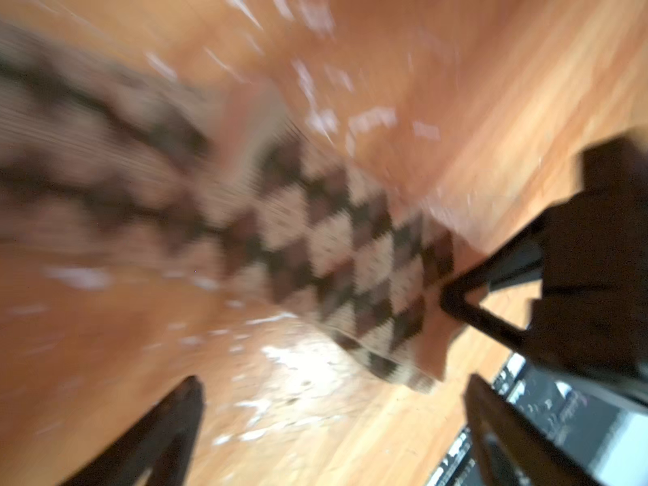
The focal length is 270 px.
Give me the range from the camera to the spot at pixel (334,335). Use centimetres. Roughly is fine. 16
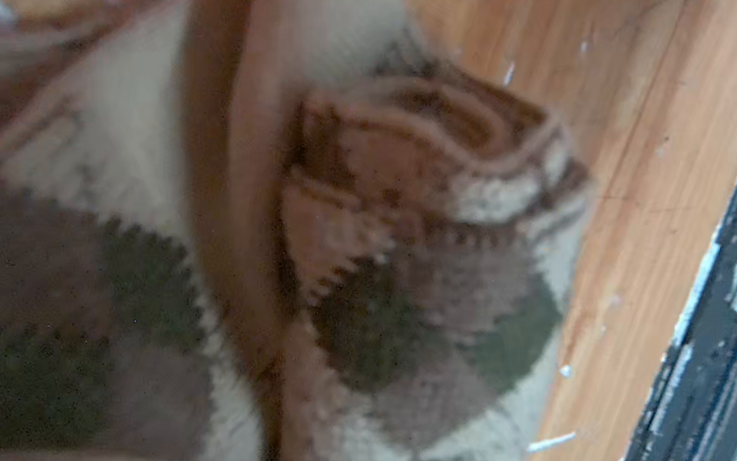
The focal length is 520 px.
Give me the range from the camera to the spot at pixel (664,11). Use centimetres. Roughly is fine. 12
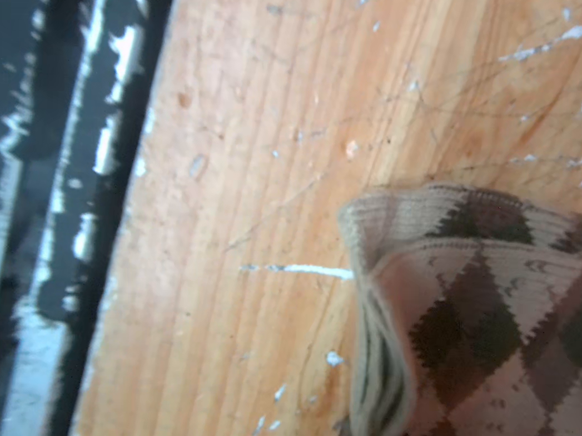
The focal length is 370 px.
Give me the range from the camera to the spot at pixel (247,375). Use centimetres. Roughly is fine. 10
